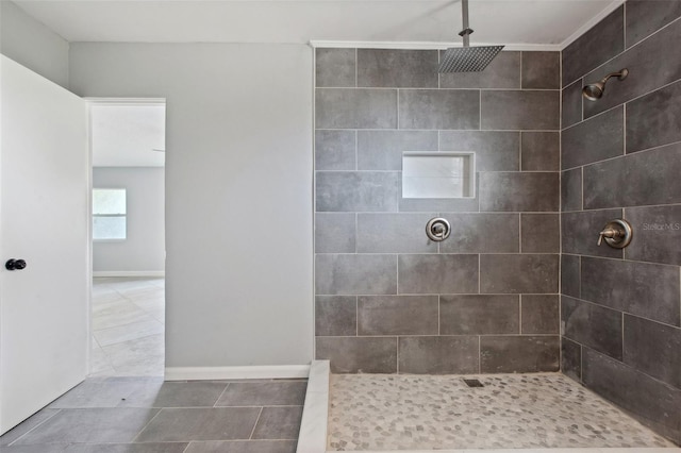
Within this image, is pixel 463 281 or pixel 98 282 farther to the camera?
pixel 98 282

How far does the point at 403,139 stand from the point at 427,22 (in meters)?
0.71

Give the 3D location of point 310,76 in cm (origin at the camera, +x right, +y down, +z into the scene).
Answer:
(-21, -105, 206)

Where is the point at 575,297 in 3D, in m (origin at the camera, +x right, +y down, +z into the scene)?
(1.54, 0.46, 1.94)

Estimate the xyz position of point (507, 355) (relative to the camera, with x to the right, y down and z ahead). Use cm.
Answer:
(116, 90, 206)

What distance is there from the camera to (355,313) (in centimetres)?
205

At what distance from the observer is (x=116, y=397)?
187cm

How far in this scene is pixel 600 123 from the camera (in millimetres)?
1752

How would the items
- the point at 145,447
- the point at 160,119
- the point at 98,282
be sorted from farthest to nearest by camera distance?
the point at 98,282, the point at 160,119, the point at 145,447

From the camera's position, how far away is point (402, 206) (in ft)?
6.70

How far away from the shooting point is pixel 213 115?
6.73ft

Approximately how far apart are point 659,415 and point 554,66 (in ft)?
7.00

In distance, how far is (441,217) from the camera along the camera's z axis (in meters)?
2.04

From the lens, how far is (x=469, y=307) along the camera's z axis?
205cm

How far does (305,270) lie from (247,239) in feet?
1.51

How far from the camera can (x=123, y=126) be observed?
4008 mm

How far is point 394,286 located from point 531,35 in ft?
6.27

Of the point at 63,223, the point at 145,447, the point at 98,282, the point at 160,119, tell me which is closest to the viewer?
the point at 145,447

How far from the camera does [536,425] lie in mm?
1519

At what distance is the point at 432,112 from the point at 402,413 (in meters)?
1.89

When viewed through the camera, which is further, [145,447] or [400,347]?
[400,347]

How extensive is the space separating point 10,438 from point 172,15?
2482 mm
